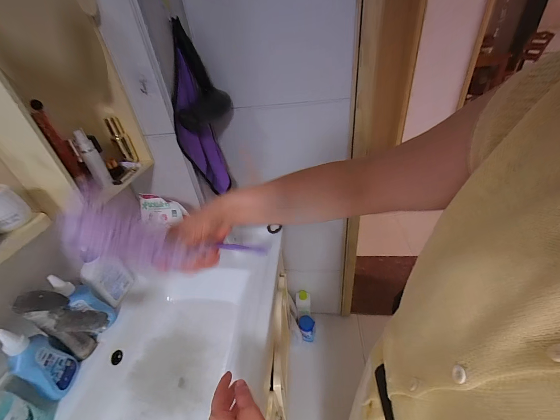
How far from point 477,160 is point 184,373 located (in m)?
0.673

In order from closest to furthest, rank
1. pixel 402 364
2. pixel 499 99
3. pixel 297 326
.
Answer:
pixel 499 99, pixel 402 364, pixel 297 326

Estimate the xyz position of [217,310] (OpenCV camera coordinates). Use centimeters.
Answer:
(-17.5, 27.9, 69.2)

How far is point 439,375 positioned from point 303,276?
1.121m

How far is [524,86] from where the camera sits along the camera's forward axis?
182 millimetres

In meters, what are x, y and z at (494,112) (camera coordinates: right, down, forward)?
(0.171, -0.078, 0.199)

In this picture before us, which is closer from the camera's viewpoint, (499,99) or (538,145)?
(538,145)

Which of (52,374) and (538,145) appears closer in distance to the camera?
(538,145)

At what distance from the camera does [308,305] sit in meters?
1.324

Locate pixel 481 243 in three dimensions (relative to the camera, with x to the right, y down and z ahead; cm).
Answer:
(16.1, 2.7, 19.9)

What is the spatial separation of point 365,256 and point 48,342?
1739 millimetres

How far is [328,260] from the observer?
1256mm

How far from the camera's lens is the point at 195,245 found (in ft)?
1.040

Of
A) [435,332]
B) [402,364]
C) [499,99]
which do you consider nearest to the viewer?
[499,99]

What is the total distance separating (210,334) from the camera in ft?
2.116

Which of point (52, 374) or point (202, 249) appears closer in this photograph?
point (202, 249)

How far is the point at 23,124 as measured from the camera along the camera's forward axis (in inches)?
15.55

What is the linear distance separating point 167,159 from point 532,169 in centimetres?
75.7

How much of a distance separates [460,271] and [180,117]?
64.9 cm

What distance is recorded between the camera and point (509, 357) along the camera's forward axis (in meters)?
0.159

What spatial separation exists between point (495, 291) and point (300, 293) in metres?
1.238

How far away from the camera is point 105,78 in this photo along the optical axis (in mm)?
567

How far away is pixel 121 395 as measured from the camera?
1.766ft
